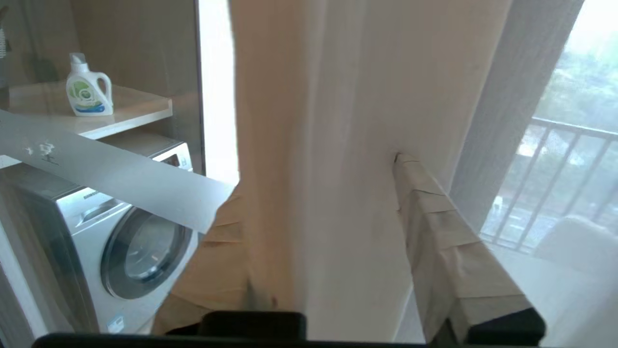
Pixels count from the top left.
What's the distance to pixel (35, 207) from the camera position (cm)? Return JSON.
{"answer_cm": 96.3}
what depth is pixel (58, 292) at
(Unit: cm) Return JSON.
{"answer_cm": 109.6}
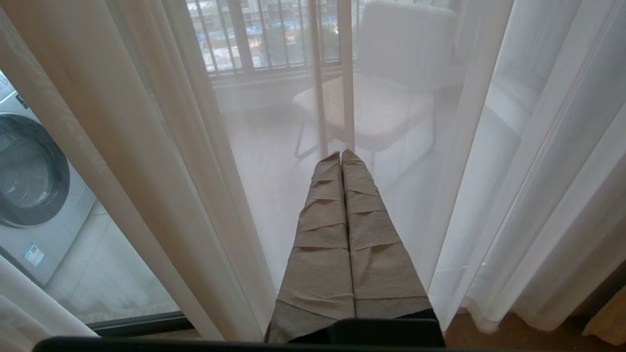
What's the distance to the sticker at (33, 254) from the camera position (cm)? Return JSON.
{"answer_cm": 130.4}
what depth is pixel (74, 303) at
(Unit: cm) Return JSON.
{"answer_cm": 131.1}
